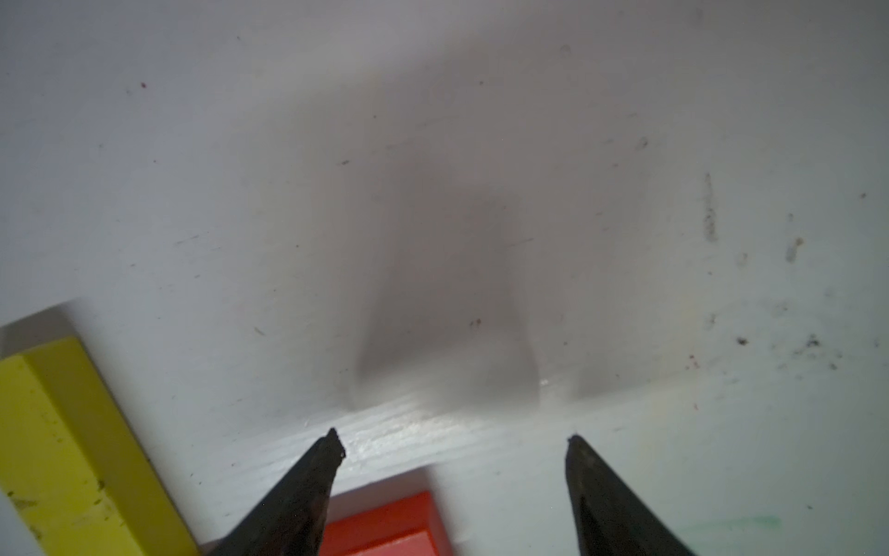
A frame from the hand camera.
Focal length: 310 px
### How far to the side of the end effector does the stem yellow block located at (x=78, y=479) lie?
4.3 in left to line up with the stem yellow block located at (x=78, y=479).

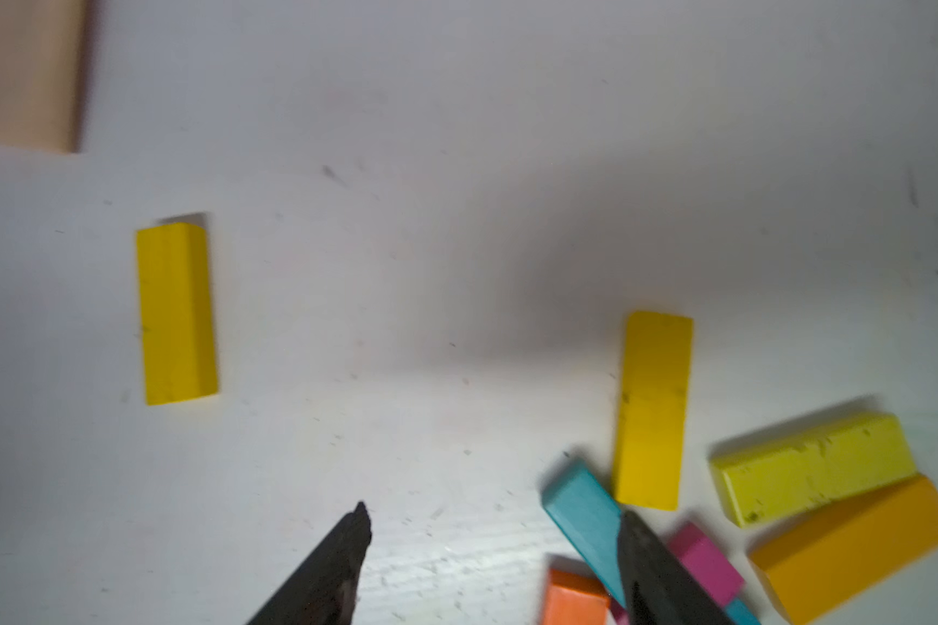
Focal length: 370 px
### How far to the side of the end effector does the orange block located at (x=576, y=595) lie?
1.8 in right to line up with the orange block located at (x=576, y=595).

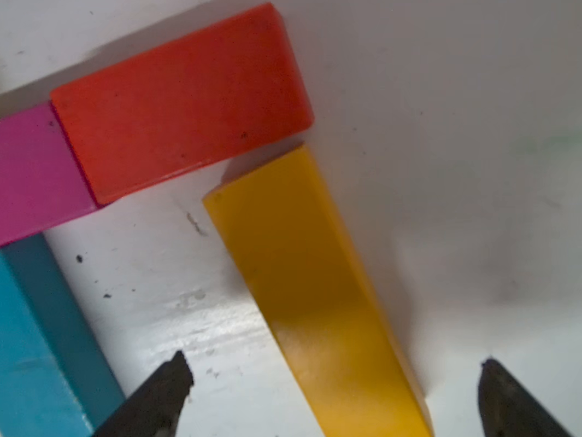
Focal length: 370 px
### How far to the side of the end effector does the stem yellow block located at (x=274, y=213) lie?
0.5 in left to line up with the stem yellow block located at (x=274, y=213).

